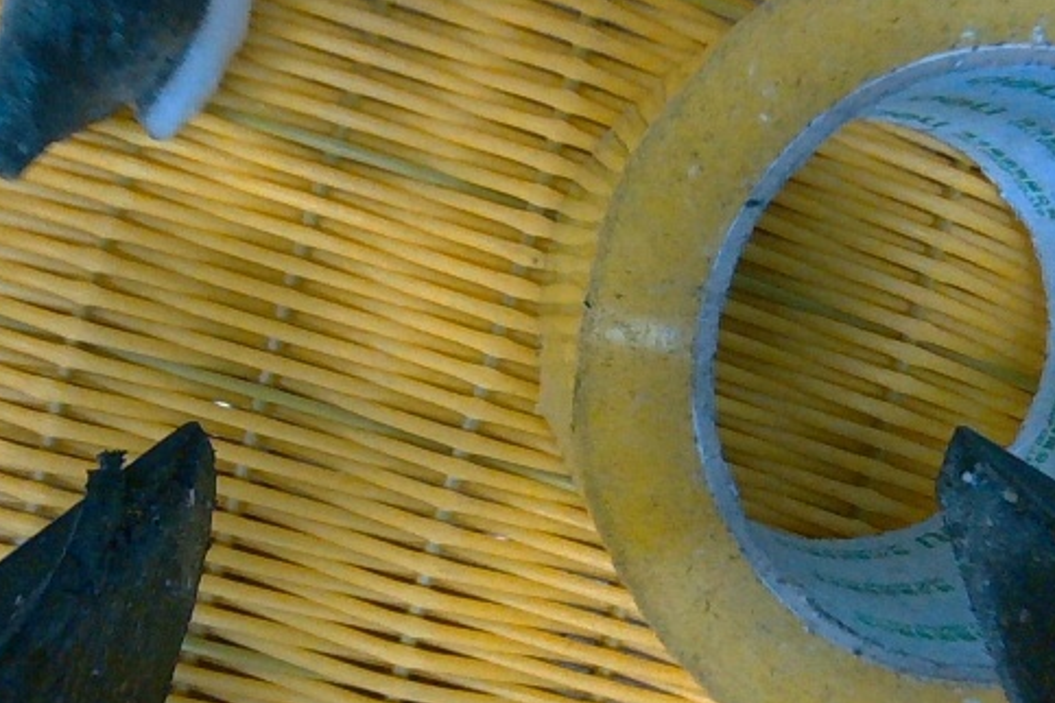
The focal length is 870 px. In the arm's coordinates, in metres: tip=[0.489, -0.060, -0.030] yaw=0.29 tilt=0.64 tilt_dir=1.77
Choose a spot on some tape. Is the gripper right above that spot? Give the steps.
Tape: pixel (665, 420)
Going straight down, the gripper lands at: (572, 457)
Offset right in the image ≈ 0.011 m
Offset up in the image ≈ 0.005 m
Image right, in the arm's axes = (cos(yaw), sin(yaw)) = (cos(0.29), sin(0.29)) = (0.958, 0.286)
Image up, in the arm's axes = (-sin(yaw), cos(yaw)) = (-0.286, 0.958)
Move = offset right * image right + offset up * image up = 0.011 * (0.958, 0.286) + 0.005 * (-0.286, 0.958) = (0.009, 0.008) m
Target = tip + move = (0.489, -0.060) + (0.009, 0.008) = (0.498, -0.052) m
Length of the move = sqrt(0.009^2 + 0.008^2) = 0.012 m
Lined up (within 0.02 m)? 0.012 < 0.02, so yes
